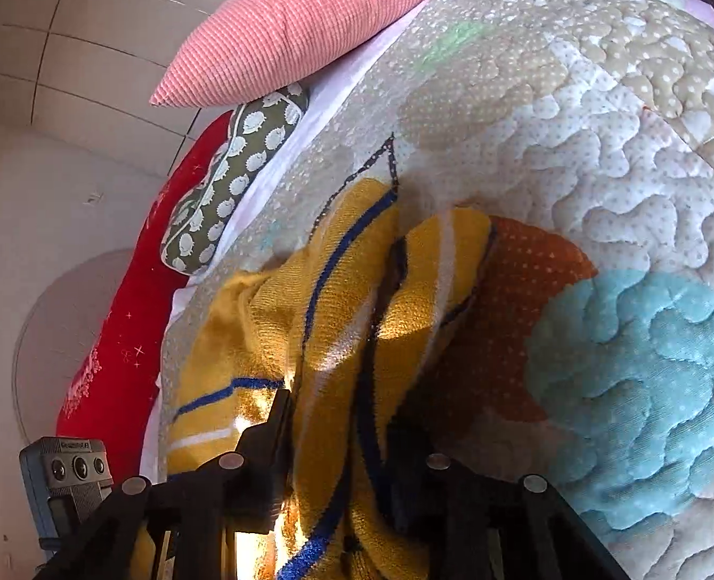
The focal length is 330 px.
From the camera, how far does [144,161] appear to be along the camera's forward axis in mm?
1871

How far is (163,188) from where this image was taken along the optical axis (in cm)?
99.0

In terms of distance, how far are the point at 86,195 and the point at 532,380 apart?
2.394m

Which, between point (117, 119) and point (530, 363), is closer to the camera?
point (530, 363)

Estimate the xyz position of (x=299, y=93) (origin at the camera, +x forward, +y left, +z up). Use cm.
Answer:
(46.8, 8.7, 32.9)

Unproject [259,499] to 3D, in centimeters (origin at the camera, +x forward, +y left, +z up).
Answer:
(6.9, 2.5, -5.4)

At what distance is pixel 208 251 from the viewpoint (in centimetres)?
56.4

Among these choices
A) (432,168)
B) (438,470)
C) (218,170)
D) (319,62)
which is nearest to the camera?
(438,470)

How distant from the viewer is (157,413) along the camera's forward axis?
2.127ft

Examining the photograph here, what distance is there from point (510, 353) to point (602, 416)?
0.044 m

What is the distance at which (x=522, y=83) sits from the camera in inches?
5.25

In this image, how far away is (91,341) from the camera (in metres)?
1.266

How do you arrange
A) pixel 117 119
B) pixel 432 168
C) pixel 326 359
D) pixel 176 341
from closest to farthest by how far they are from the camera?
1. pixel 326 359
2. pixel 432 168
3. pixel 176 341
4. pixel 117 119

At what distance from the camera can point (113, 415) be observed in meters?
0.603

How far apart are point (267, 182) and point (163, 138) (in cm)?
196.3

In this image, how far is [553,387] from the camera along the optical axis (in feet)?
0.306

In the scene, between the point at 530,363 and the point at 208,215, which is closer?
the point at 530,363

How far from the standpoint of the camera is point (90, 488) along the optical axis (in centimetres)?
15.0

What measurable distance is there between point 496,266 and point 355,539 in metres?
0.114

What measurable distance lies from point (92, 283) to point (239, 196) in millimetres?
1528

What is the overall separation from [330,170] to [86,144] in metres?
2.504

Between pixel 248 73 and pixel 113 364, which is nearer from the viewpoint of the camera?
pixel 248 73

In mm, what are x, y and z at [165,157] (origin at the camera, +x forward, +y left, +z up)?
(1907, 1328, 977)
